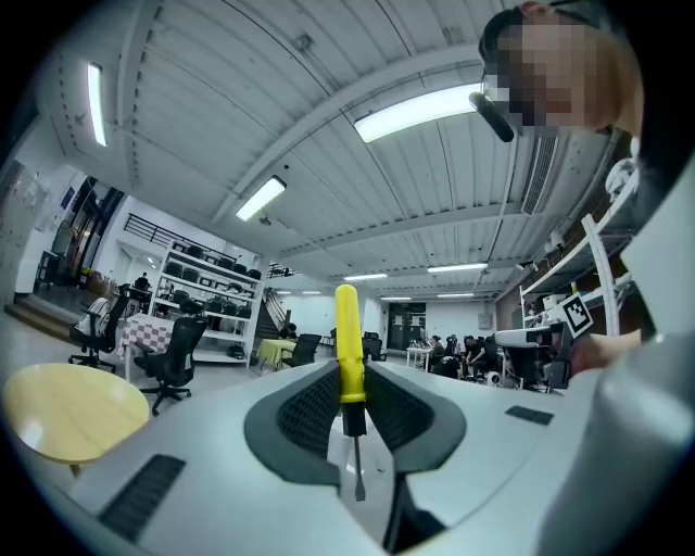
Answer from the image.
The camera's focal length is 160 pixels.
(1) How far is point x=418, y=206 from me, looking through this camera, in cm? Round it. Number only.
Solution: 223
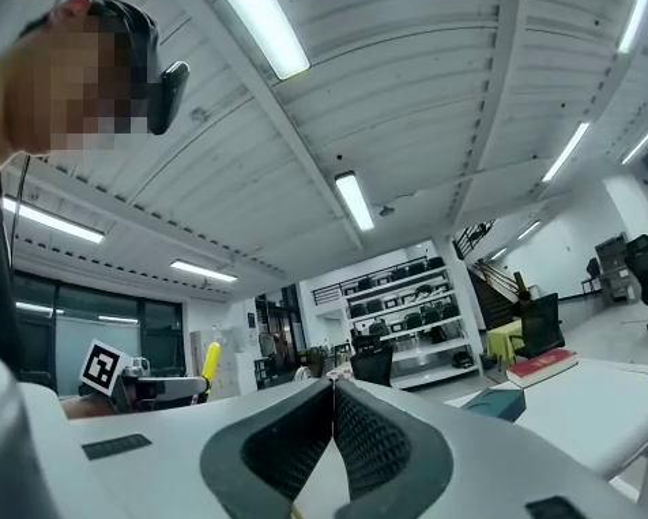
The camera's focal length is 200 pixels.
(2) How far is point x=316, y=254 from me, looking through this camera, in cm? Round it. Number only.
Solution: 436
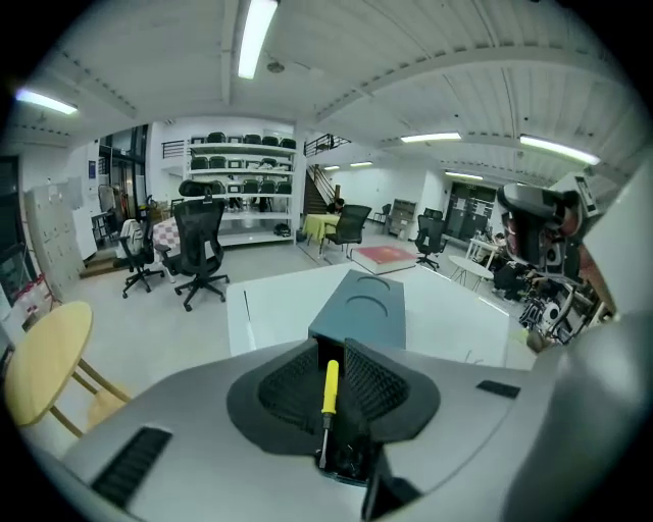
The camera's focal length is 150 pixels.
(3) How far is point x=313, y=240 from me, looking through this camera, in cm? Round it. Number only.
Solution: 371
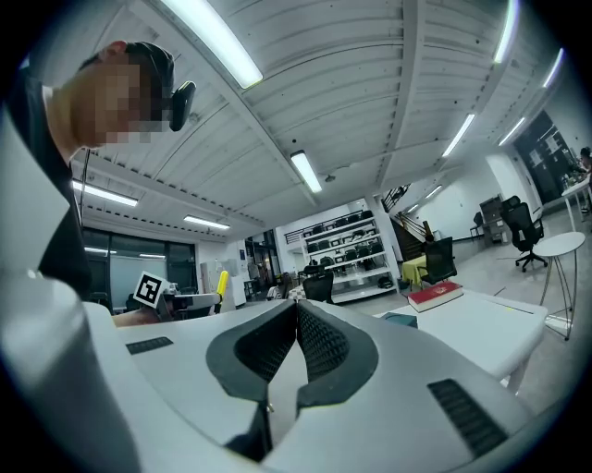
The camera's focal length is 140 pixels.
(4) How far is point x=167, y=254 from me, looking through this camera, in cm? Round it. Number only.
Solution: 344
